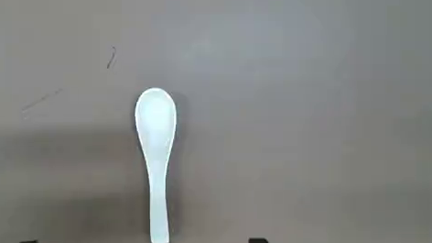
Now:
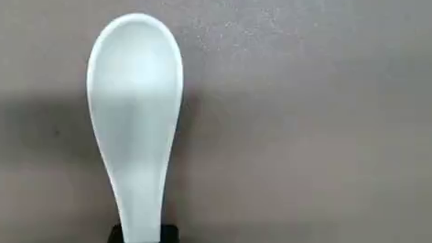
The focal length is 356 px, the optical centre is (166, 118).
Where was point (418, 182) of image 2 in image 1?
[287, 168]
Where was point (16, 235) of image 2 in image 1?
[102, 181]
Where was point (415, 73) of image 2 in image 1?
[286, 119]
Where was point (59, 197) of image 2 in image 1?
[124, 164]
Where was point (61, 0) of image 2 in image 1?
[134, 76]
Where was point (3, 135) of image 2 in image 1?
[101, 133]
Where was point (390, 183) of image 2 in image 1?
[274, 168]
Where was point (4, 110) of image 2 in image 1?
[103, 122]
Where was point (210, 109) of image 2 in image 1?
[196, 129]
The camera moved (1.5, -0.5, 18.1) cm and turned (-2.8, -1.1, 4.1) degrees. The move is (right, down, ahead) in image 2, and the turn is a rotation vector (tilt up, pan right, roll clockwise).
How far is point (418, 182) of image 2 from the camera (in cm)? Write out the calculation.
In image 1: (287, 168)
Lens distortion: small
Without the rotation = (287, 168) rotated by (2.8, 1.1, -4.1) degrees = (297, 142)
Shift in x = 297 − 418 = -121 px
Pixels from centre = 297 − 166 = 131 px
Depth = (focal length × move right − pixels from centre × move ahead) / shift = (356 × 1.5 − 131 × 18.1) / (-121) = (534 − 2371.1) / (-121) = -1837.1 / (-121) = 15.2 cm
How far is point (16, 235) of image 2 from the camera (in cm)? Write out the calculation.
In image 1: (102, 181)
Lens distortion: small
Without the rotation = (102, 181) rotated by (2.8, 1.1, -4.1) degrees = (113, 167)
Shift in x = 113 − 16 = 97 px
Pixels from centre = 113 − 166 = -53 px
Depth = (focal length × move right − pixels from centre × move ahead) / shift = (356 × 1.5 − (-53) × 18.1) / 97 = (534 − (-959.3)) / 97 = 1493.3 / 97 = 15.4 cm
